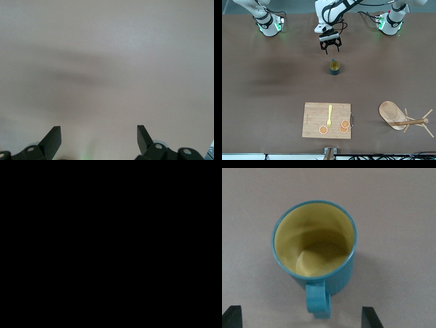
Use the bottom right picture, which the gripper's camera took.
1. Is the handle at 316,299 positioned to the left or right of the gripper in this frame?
right
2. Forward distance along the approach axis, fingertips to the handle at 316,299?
approx. 44 mm
